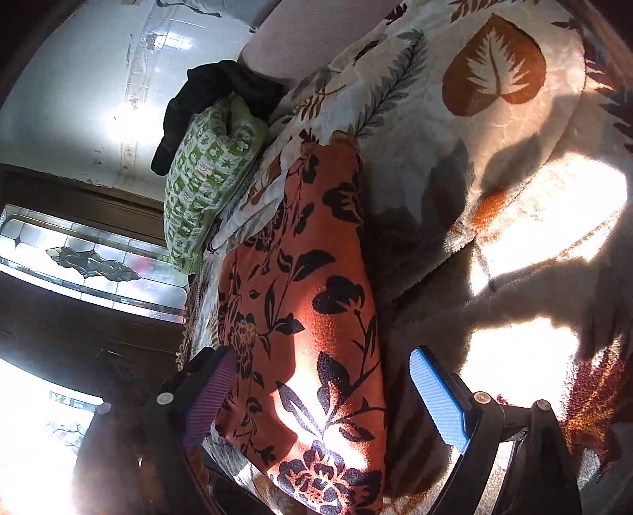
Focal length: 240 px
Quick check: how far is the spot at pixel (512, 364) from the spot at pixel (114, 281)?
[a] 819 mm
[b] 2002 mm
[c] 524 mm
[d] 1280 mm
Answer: [d] 1280 mm
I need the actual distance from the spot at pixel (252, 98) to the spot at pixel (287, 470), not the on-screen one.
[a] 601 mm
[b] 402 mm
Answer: [a] 601 mm
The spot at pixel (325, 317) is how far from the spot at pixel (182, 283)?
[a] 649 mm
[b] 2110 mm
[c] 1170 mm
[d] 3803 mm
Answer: [c] 1170 mm
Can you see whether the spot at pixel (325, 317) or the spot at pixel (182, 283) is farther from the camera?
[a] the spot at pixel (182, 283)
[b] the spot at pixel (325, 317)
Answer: [a] the spot at pixel (182, 283)
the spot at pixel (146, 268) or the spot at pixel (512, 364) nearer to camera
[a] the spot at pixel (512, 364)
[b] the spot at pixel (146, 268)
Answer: [a] the spot at pixel (512, 364)
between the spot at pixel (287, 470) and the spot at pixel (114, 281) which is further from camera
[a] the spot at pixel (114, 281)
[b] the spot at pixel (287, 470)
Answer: [a] the spot at pixel (114, 281)
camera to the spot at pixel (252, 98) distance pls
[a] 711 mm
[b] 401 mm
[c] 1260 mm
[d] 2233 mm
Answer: [b] 401 mm
